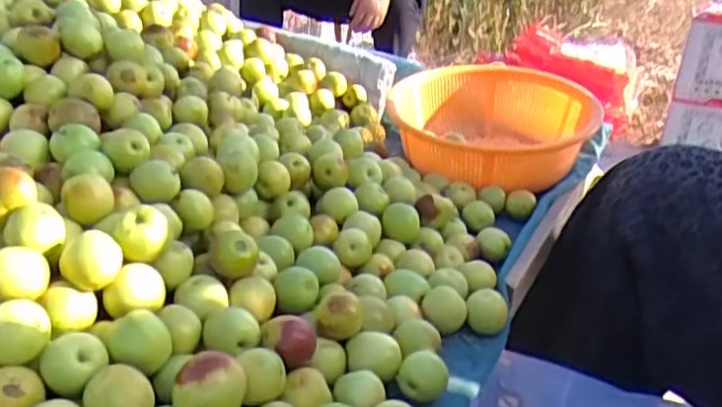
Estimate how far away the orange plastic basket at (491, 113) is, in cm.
87.0
